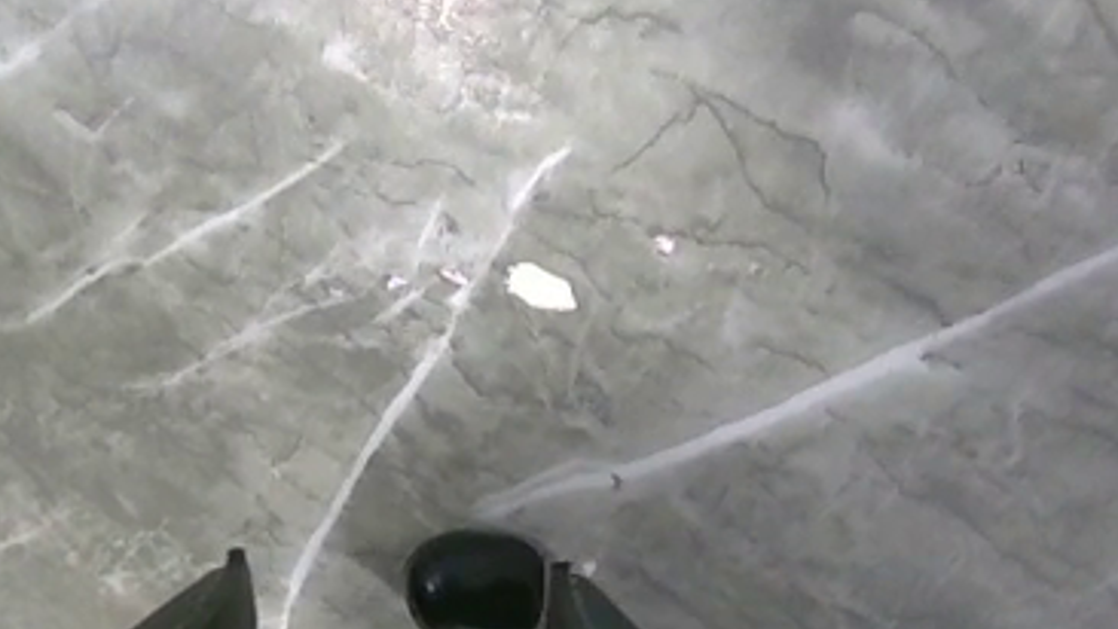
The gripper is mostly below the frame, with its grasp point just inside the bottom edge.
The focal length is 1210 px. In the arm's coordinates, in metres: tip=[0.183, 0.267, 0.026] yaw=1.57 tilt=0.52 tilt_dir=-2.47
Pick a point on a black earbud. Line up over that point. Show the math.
Black earbud: pixel (471, 581)
Where the gripper would land: (412, 575)
Offset right in the image: about 0.008 m
Offset up in the image: about 0.001 m
Image right, in the arm's axes = (cos(yaw), sin(yaw)) = (cos(1.57), sin(1.57)) = (0.001, 1.000)
Image up, in the arm's axes = (-sin(yaw), cos(yaw)) = (-1.000, 0.001)
Move = offset right * image right + offset up * image up = 0.008 * (0.001, 1.000) + 0.001 * (-1.000, 0.001) = (-0.001, 0.008) m
Target = tip + move = (0.183, 0.267) + (-0.001, 0.008) = (0.182, 0.275) m
Distance to move = sqrt((-0.001)^2 + 0.008^2) = 0.008 m
Lined up before the move (within 0.02 m)? 0.008 < 0.02, so yes
